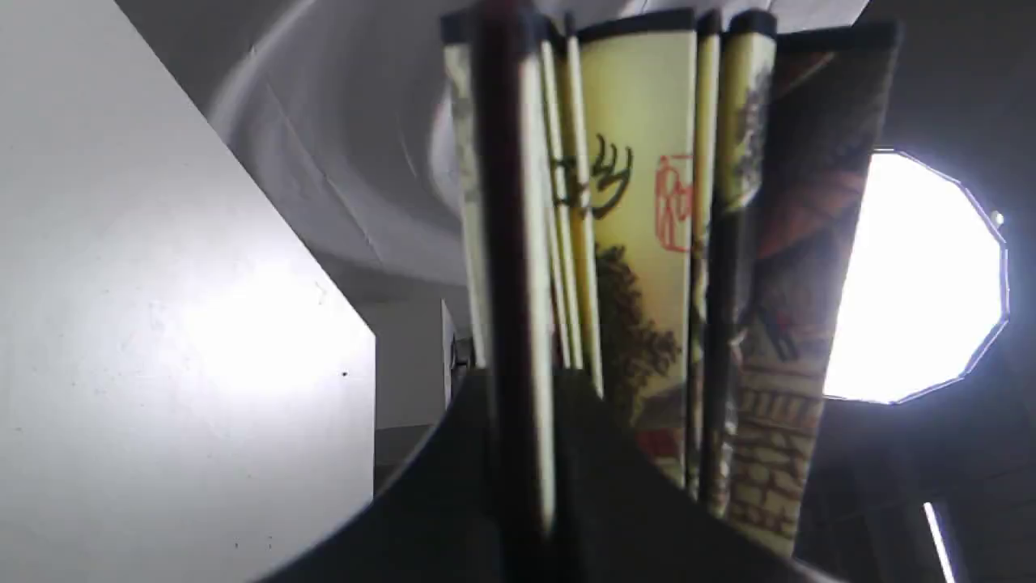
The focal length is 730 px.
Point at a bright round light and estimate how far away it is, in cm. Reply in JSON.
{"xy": [923, 310], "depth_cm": 241.1}
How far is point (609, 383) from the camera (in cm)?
14.6
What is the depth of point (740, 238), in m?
0.140
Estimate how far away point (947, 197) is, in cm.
254.1
